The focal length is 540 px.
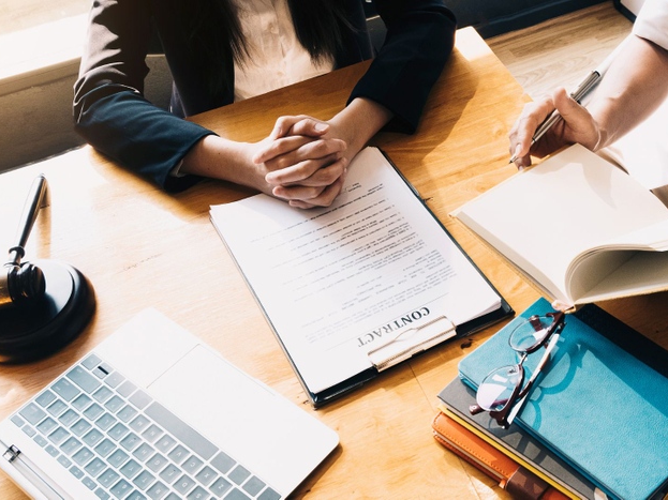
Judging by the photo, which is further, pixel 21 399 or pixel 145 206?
pixel 145 206

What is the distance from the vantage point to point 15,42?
184cm

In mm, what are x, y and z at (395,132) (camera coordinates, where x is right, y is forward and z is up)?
(109, 971, 211)

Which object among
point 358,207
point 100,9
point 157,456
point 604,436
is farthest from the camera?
point 100,9

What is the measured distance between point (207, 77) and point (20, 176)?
0.43 meters

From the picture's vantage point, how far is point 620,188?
69 centimetres

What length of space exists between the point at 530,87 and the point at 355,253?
1.75 m

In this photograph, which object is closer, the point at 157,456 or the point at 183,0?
the point at 157,456

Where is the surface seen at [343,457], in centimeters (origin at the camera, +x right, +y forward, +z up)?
(1, 60, -23)

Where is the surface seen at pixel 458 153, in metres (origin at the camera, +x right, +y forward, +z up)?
(0.21, 0.91, 0.16)

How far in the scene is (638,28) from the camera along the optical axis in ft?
3.28

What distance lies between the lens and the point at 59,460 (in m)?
0.61

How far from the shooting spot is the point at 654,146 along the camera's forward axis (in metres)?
1.13

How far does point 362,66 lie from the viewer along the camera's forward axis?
110cm

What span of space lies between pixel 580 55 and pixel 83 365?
92.5 inches

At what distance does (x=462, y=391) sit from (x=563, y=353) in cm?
11

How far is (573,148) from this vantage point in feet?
2.46

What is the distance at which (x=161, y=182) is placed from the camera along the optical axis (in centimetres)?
90

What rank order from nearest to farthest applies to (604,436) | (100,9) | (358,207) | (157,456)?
1. (604,436)
2. (157,456)
3. (358,207)
4. (100,9)

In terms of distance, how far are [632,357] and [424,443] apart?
0.24 m

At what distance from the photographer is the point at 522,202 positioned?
690 millimetres

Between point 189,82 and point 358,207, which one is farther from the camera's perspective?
point 189,82

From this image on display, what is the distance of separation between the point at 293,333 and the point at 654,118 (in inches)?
41.4
